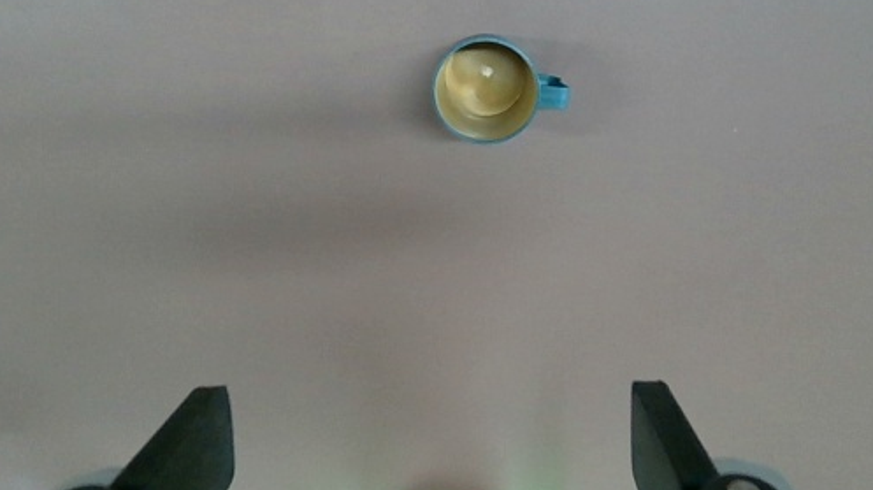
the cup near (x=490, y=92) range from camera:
61 centimetres
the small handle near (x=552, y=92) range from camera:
57 centimetres
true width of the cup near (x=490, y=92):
10 centimetres
